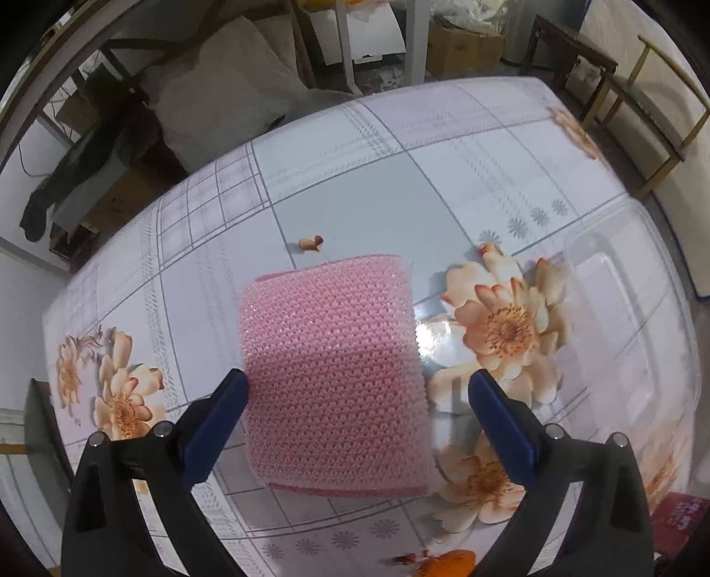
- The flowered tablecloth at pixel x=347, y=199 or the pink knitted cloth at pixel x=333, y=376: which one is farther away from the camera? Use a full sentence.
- Out of the flowered tablecloth at pixel x=347, y=199 and the pink knitted cloth at pixel x=333, y=376, the one further from the camera is the flowered tablecloth.
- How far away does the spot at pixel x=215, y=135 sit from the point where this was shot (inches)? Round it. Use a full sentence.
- The camera is separated from the spot at pixel x=215, y=135 by 26 inches.
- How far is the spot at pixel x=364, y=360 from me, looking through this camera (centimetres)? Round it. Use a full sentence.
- The depth of the spot at pixel x=364, y=360 is 10 centimetres.
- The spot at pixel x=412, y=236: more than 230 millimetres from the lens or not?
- No
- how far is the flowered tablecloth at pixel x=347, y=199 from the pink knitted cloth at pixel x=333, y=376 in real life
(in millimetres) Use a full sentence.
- The actual distance between the pink knitted cloth at pixel x=333, y=376 and the flowered tablecloth at pixel x=347, y=199 is close to 103 millimetres.
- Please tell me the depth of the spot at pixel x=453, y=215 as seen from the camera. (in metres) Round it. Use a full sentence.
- The spot at pixel x=453, y=215 has a depth from the camera of 0.15 metres.
